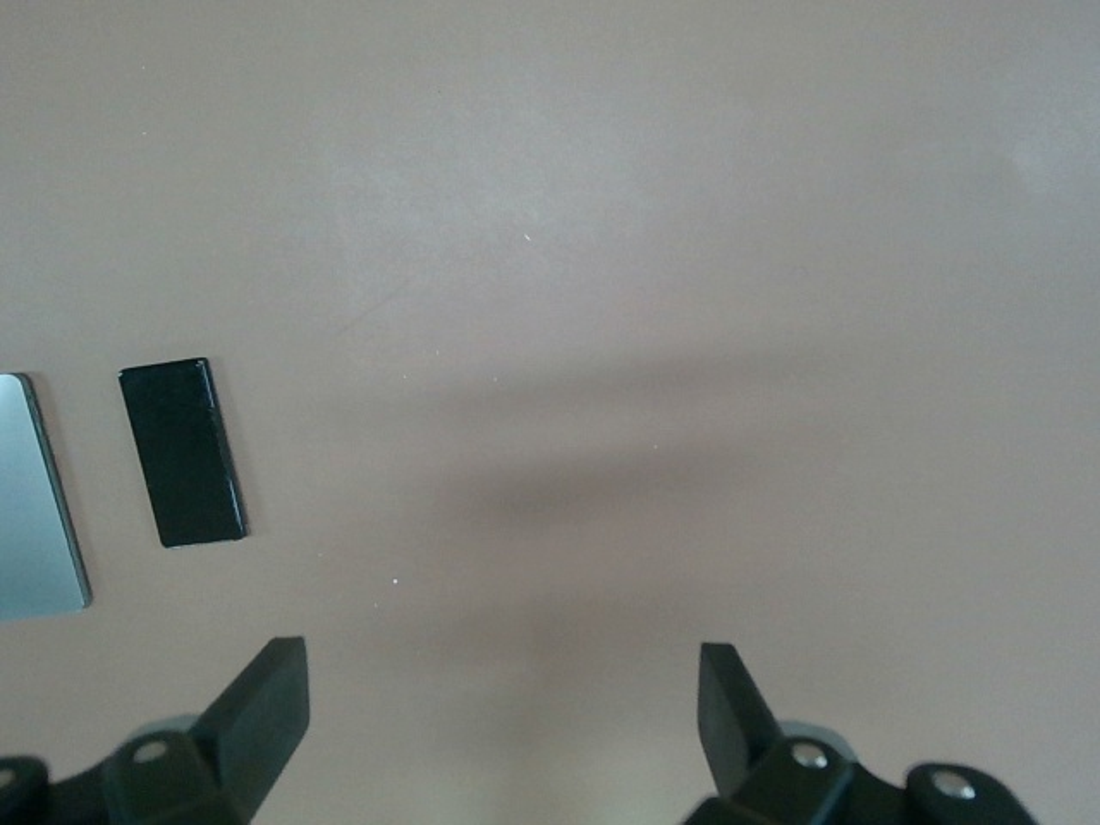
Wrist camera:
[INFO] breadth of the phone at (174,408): 7.8 centimetres
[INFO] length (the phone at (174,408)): 15.7 centimetres
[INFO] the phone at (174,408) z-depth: 55.2 centimetres
